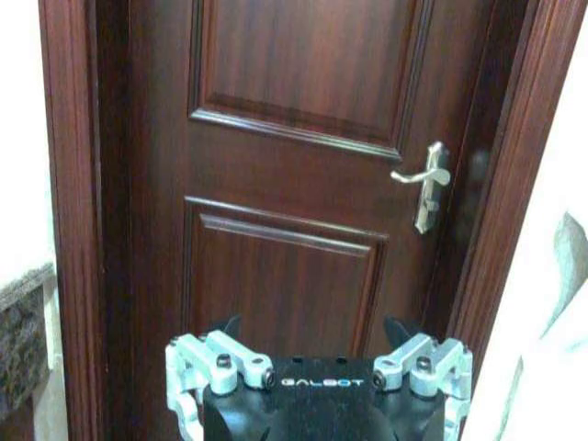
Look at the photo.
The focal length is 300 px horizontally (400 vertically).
Query: The spot at <322, 204> is less than 1.4 m from camera, true?
[a] No
[b] Yes
Result: [b] Yes
Query: is the spot at <414, 288> nearer to camera compared to the spot at <417, 423>
[a] No
[b] Yes
Result: [a] No
Query: closer to camera: the spot at <181, 128> or the spot at <52, 151>?
[a] the spot at <181, 128>
[b] the spot at <52, 151>
Result: [b] the spot at <52, 151>
Query: Which one is less deep in the scene, the spot at <35, 76> or the spot at <289, 367>?
[a] the spot at <289, 367>
[b] the spot at <35, 76>
Result: [a] the spot at <289, 367>
Query: In three-dimensional space, how far apart are the spot at <289, 367> and the spot at <52, 151>?
[a] 0.272 m
[b] 0.136 m
[c] 0.546 m
Result: [c] 0.546 m
